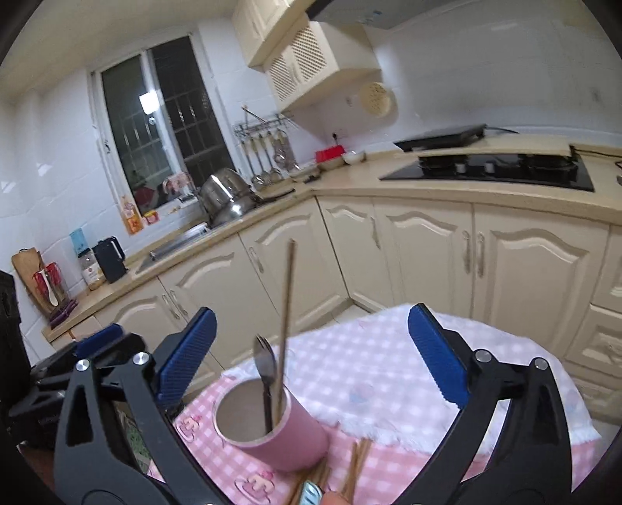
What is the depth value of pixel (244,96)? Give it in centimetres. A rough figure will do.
Roughly 146 centimetres
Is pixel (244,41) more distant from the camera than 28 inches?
Yes
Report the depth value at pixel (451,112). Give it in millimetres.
Roughly 895 millimetres
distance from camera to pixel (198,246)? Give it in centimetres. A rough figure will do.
Roughly 97 centimetres
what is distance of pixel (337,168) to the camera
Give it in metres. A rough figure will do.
Roughly 1.64 metres
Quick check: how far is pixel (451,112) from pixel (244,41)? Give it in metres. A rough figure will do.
Roughly 1.46 metres
